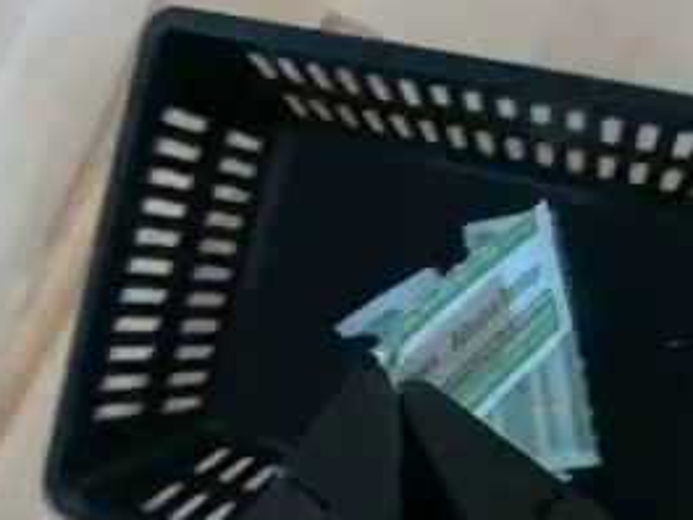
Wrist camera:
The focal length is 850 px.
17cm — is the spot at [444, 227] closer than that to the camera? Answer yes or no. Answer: no
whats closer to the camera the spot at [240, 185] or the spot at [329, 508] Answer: the spot at [329, 508]
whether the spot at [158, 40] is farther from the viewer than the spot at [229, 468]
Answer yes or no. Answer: no
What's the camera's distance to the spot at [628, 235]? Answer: approximately 20cm
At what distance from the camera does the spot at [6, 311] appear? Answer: approximately 25cm
